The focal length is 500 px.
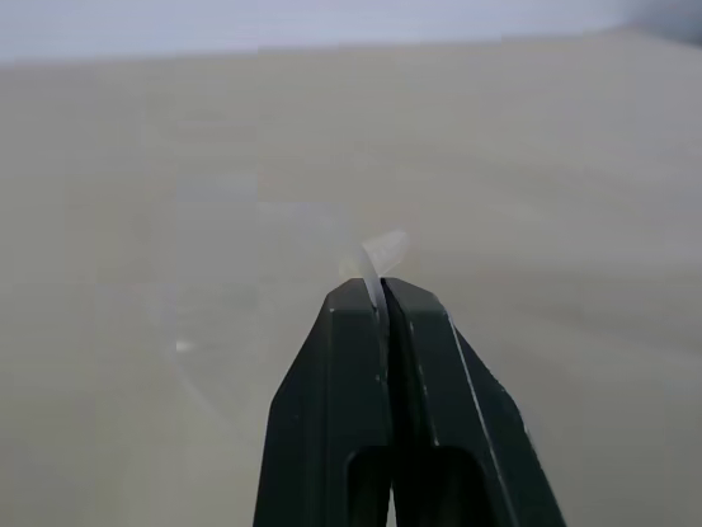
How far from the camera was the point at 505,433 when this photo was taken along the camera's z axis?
0.202 ft

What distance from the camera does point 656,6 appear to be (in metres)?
0.840

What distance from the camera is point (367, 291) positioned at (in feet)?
0.273

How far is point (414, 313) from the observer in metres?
0.076

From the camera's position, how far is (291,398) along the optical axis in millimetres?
65

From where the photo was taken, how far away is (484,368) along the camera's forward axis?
0.068 metres

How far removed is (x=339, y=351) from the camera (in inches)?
2.68

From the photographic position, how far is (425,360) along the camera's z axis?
0.221ft

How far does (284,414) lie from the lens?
0.063 m
